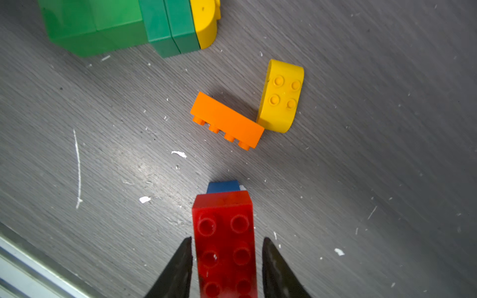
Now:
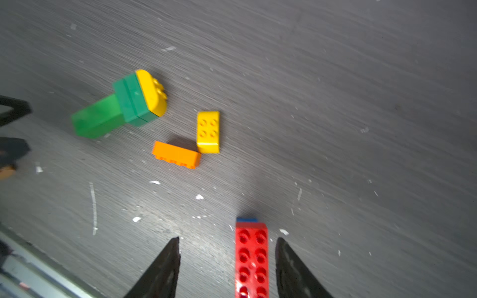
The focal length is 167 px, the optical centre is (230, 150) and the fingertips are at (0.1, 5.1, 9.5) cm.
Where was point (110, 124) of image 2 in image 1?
[116, 37]
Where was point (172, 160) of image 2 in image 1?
[220, 130]
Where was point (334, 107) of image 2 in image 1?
[457, 107]
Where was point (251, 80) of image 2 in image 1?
[359, 29]
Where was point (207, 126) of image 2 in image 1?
[285, 89]
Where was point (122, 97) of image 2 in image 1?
out of view
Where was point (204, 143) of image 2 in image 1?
[273, 115]
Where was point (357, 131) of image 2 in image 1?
[471, 149]
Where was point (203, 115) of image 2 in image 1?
[280, 68]
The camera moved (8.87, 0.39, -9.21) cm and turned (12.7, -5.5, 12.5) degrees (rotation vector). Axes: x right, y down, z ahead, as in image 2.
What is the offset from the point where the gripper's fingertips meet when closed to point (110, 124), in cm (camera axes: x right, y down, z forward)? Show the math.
Match in image 1: (116, 37)
Lens distortion: small
Without the rotation = (116, 37) rotated by (-12.7, 5.5, -12.5) degrees = (133, 110)
Shift in x = 133 - 110 = 23 px
Pixels from centre = 133 - 230 = -97 px
Depth = (focal length × move right - pixels from centre × move ahead) / shift = (167 × 8.87 - (-97) × (-9.21)) / 23 = (1481.29 - 893.37) / 23 = 587.92 / 23 = 25.6 cm
Right of the camera ≈ -18.3 cm
Down from the camera ≈ -3.7 cm
From the fingertips = (right, down, depth) - fingertips = (-18.3, -3.7, 25.6) - (0.1, 5.1, 9.5) = (-18.4, -8.8, 16.1) cm
Between the fingers? no
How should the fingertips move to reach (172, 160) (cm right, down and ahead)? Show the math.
Match in image 1: (220, 130)
Lens distortion: small
Without the rotation = (220, 130) rotated by (-12.7, 5.5, -12.5) degrees = (236, 168)
Shift in x = 236 - 172 = 64 px
Pixels from centre = 236 - 230 = 6 px
Depth = (focal length × move right - pixels from centre × move ahead) / shift = (167 × 8.87 - 6 × (-9.21)) / 64 = (1481.29 - (-55.26)) / 64 = 1536.55 / 64 = 24.0 cm
Right of the camera = (x - centre x) × depth / focal length = (172 - 230) × 24.0 / 167 = -8.3 cm
Down from the camera = (y - centre y) × depth / focal length = (160 - 150) × 24.0 / 167 = 1.4 cm
From the fingertips = (right, down, depth) - fingertips = (-8.3, 1.4, 24.0) - (0.1, 5.1, 9.5) = (-8.4, -3.7, 14.5) cm
Between the fingers? no
